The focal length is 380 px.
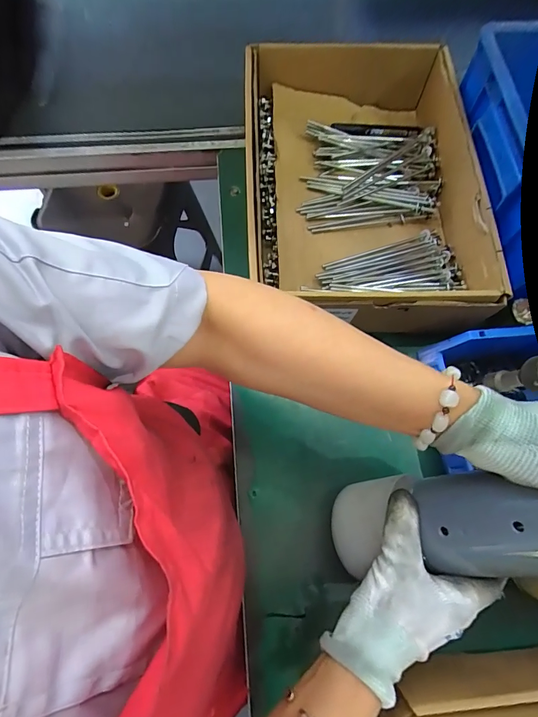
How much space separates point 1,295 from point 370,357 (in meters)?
0.203

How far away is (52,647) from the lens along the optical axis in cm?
16.0

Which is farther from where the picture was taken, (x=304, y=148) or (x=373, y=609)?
(x=304, y=148)

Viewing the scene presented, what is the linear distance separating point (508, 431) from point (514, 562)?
0.108m

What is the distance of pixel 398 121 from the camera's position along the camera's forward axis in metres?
0.555

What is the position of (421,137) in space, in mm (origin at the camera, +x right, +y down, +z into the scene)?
(206, -299, 517)

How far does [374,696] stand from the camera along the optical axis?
0.249 m

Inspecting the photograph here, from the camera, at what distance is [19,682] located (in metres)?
0.148

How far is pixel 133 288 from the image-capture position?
0.218 m

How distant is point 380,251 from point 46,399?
40.8cm

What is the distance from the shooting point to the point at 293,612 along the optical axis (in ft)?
1.213

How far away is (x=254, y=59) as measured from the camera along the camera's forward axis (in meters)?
0.494

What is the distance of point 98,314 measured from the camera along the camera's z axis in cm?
20.3

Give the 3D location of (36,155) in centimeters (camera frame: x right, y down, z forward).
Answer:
(-33.8, -29.6, 55.8)

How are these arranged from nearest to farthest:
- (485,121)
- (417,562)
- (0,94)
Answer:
(417,562) < (485,121) < (0,94)

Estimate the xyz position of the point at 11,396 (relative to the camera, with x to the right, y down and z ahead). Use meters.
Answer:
(-0.105, 0.015, 0.156)

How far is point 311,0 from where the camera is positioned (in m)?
0.848

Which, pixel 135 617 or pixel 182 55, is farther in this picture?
pixel 182 55

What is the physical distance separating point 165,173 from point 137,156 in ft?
0.158

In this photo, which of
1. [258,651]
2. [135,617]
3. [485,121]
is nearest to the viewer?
[135,617]

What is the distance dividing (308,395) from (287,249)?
236mm

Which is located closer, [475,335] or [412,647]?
[412,647]

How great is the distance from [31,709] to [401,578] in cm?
22.5
